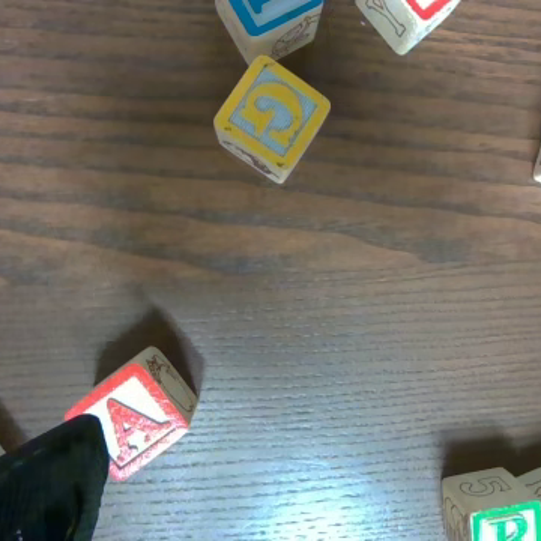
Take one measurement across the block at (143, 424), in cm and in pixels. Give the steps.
Actual span ~ 3.2 cm
Opposite edges: (107, 376), (164, 451)
Span in the image = sqrt((164 - 107)**2 + (451 - 376)**2) = 94 px
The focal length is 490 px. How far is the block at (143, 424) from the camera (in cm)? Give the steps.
Distance from the camera = focal length * actual span / span in the image = 490 * 3.2 / 94 = 16.7 cm
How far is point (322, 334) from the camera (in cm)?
20.2
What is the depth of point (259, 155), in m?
0.167
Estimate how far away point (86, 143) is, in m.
0.184
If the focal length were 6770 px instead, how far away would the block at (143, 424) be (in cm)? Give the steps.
Distance from the camera = focal length * actual span / span in the image = 6770 * 3.2 / 94 = 230.5 cm
